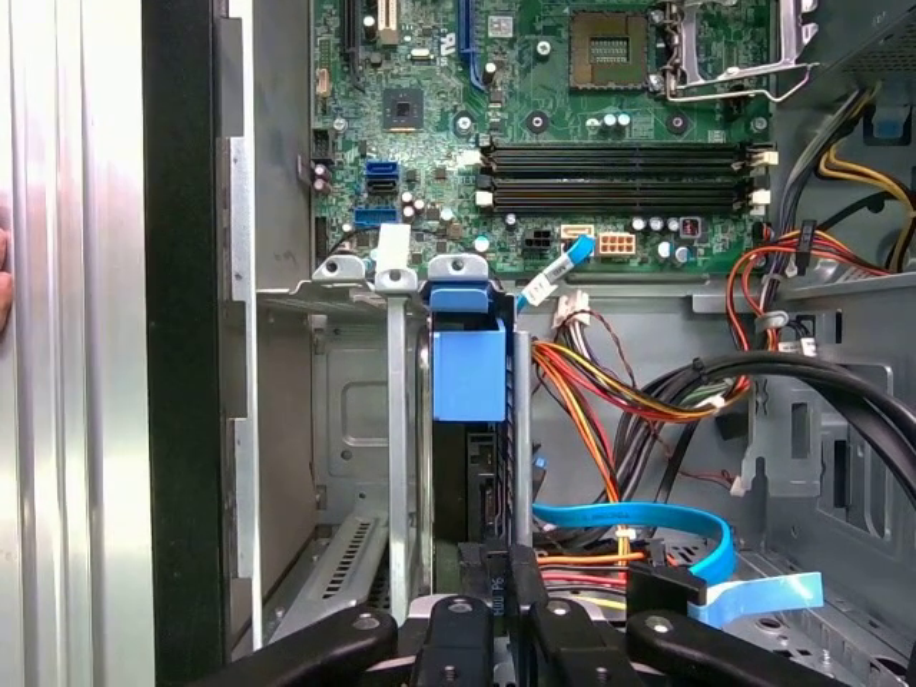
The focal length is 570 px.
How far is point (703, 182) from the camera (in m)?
0.30
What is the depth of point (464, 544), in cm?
17.0
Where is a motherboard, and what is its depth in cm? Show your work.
Pixel: (504, 128)
Endpoints: (312, 138), (767, 138)
Size in pixels = 767 − 312 = 455 px
Physical size ≈ 24.5 cm
Depth = focal length × physical size ÷ size in pixels = 570 × 24.5 ÷ 455 = 30.7 cm
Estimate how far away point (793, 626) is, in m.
0.22
